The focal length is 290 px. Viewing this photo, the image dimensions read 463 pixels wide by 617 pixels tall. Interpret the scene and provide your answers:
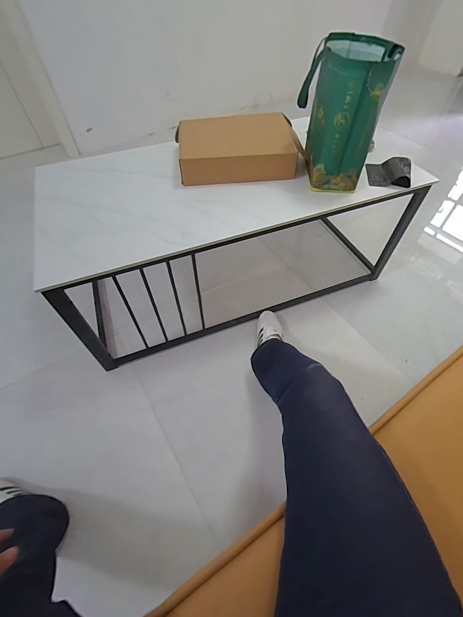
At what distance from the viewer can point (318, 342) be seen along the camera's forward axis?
1.078m

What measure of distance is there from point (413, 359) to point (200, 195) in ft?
2.968

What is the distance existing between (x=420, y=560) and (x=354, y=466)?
0.370ft

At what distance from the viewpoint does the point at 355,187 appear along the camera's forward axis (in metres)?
0.836

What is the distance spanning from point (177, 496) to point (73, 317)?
0.561m

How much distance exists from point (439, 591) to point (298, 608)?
16.4cm

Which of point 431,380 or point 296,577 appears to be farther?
point 431,380

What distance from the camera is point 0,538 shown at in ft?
1.258

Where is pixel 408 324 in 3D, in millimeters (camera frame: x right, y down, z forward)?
(670, 63, 1088)

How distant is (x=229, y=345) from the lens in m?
1.055

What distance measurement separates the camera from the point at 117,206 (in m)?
0.866

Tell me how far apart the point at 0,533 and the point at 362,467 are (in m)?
0.504

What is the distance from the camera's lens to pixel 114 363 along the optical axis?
37.47 inches

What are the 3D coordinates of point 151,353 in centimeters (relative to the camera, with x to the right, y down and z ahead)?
(-28.3, 15.9, 100.9)

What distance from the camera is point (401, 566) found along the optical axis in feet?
1.126

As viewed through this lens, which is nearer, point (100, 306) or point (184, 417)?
point (184, 417)

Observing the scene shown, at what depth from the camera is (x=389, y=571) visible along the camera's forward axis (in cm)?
34.3

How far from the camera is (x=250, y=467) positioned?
867mm

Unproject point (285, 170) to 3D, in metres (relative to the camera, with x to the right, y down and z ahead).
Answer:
(0.162, -0.419, 0.867)

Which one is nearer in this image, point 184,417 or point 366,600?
point 366,600

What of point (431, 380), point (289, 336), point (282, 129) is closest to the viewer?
point (431, 380)

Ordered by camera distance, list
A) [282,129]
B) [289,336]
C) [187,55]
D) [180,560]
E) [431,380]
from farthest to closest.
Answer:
[187,55]
[289,336]
[282,129]
[180,560]
[431,380]

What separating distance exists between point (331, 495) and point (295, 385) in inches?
7.24
